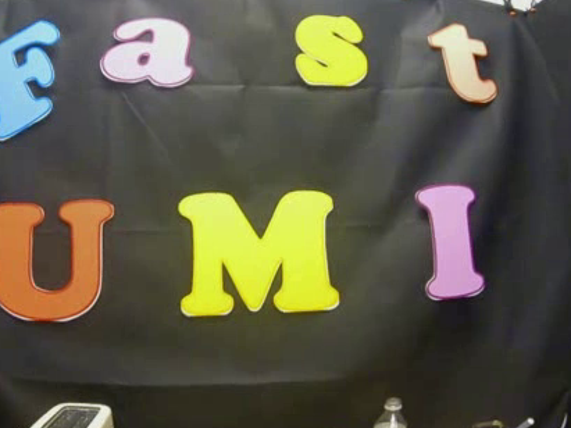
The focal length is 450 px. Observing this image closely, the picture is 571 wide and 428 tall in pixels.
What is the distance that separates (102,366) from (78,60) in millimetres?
879

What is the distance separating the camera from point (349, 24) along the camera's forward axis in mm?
1145

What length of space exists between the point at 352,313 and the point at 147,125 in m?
0.690

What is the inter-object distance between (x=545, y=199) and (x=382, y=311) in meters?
0.631

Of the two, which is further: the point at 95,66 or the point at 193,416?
the point at 95,66

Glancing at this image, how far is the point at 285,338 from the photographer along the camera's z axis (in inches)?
37.34

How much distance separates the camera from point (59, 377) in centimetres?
84.7

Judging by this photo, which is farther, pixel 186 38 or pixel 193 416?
pixel 186 38

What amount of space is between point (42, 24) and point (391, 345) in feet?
4.395

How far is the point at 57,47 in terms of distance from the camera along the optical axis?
101.6cm

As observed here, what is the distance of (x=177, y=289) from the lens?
0.940 m

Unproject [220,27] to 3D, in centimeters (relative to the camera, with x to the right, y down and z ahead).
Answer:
(-15.3, -57.2, 108.8)

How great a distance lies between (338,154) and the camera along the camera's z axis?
106.6cm

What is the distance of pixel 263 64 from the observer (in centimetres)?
108.4

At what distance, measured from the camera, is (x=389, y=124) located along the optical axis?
1.102 metres

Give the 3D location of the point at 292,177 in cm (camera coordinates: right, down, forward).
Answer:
(1.8, -9.8, 103.9)

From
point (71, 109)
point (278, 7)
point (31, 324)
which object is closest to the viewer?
point (31, 324)

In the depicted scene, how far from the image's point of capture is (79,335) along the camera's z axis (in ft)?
2.876

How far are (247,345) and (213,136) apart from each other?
55.1 cm

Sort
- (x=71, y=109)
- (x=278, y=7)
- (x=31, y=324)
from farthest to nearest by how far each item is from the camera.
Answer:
(x=278, y=7), (x=71, y=109), (x=31, y=324)

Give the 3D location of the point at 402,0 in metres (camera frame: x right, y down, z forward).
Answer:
(0.386, -0.748, 1.204)

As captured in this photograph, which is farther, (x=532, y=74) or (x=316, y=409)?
(x=532, y=74)

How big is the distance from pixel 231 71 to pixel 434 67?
1.884ft
